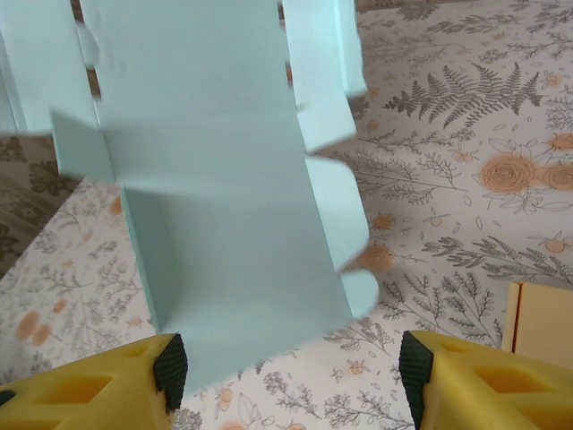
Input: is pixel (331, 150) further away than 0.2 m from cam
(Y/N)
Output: Y.
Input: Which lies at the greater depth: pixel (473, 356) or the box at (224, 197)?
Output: The box at (224, 197).
